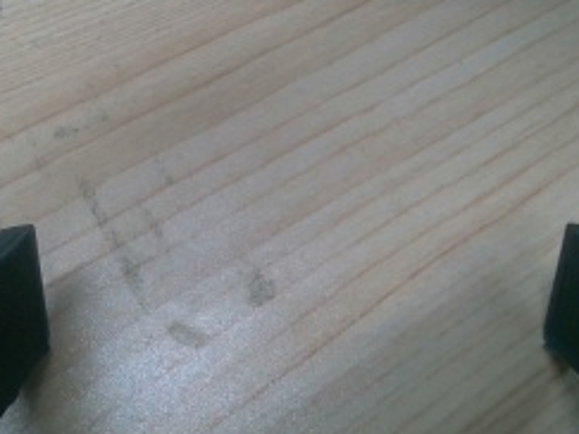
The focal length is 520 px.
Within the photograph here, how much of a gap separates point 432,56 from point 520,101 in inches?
0.91

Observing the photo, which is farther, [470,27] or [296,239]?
[470,27]

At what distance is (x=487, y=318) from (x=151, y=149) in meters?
0.077

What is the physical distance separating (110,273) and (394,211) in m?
0.059

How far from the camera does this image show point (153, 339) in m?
0.095

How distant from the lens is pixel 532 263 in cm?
10.8

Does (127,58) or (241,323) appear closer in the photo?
(241,323)

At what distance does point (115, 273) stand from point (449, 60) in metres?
0.093

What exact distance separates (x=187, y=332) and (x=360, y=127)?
0.196ft

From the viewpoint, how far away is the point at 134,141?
113mm

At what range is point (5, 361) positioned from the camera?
72 mm

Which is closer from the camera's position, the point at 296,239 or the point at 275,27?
the point at 296,239

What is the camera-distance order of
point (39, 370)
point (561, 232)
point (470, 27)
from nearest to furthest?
1. point (39, 370)
2. point (561, 232)
3. point (470, 27)

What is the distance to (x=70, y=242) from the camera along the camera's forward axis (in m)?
0.101

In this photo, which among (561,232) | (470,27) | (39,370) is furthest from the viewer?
(470,27)

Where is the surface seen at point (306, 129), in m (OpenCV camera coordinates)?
(0.003, -0.020, 0.118)

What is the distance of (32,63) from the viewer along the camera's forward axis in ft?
0.394

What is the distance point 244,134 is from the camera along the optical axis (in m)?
0.116

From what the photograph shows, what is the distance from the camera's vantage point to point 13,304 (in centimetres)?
7.3

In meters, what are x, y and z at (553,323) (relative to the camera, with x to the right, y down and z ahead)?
(0.047, 0.019, 0.098)

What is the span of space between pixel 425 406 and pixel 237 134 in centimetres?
6.7

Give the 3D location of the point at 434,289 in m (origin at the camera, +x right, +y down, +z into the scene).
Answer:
(0.028, 0.014, 0.104)

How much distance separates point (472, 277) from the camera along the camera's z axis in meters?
0.106
